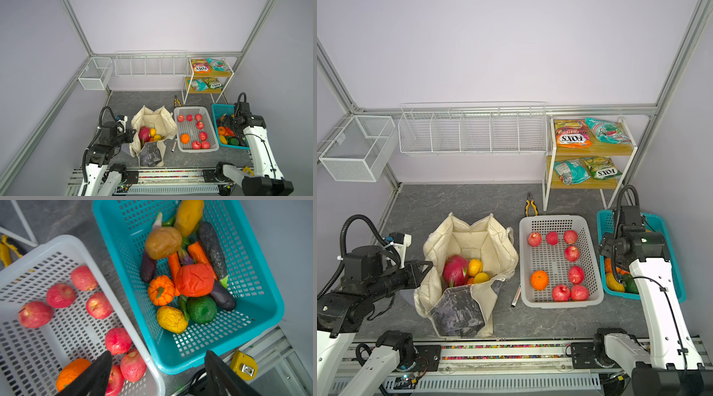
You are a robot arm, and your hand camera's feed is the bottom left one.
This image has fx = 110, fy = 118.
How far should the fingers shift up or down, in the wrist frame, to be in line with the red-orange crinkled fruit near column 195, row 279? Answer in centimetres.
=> up: 2 centimeters
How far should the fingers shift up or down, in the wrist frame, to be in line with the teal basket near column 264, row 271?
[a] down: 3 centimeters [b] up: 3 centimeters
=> [b]
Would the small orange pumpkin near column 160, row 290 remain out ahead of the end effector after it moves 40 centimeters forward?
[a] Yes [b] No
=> [b]
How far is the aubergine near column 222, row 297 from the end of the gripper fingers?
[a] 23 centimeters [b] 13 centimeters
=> [a]
